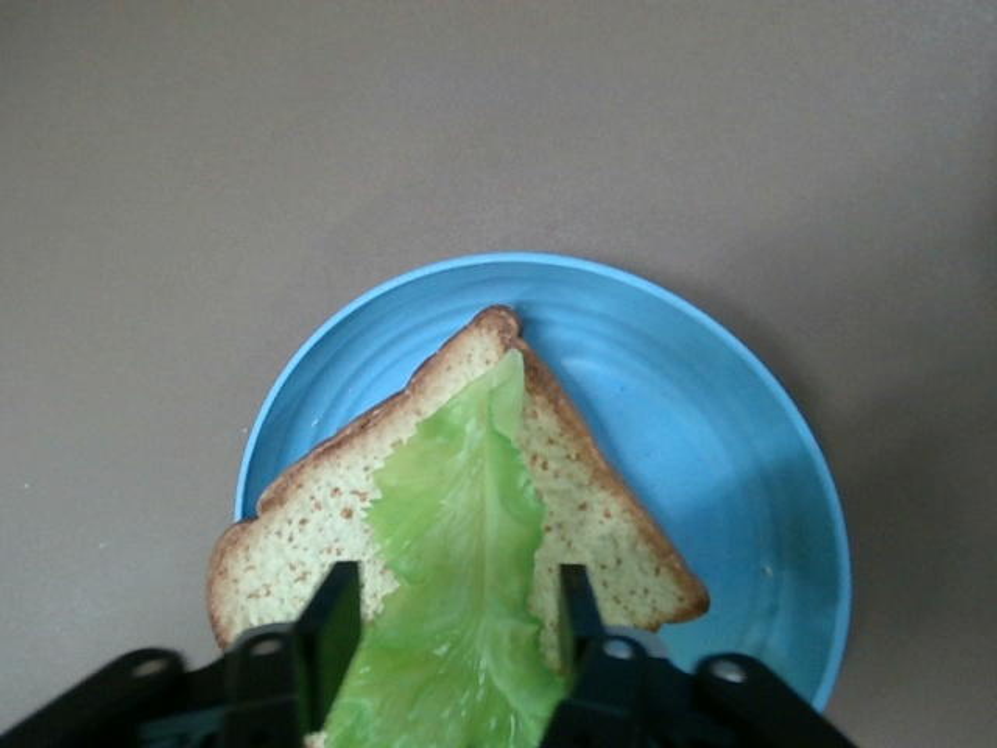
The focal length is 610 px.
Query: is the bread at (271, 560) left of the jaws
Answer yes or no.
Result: yes
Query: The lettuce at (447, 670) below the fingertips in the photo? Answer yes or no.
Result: yes
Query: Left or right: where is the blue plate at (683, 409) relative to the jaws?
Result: right
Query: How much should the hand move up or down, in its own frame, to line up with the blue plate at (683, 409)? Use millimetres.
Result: up 46 millimetres
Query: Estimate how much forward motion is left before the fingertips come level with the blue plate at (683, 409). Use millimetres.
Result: 34 millimetres
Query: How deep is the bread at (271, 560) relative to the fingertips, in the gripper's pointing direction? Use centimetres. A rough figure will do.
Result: 3 centimetres
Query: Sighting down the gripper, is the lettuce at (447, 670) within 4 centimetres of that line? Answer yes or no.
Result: yes
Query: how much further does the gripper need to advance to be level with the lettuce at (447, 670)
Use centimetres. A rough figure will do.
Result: 1 centimetre
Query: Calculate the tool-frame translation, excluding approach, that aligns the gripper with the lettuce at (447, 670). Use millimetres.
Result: left 5 millimetres, down 28 millimetres
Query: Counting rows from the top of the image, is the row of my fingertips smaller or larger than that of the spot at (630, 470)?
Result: larger
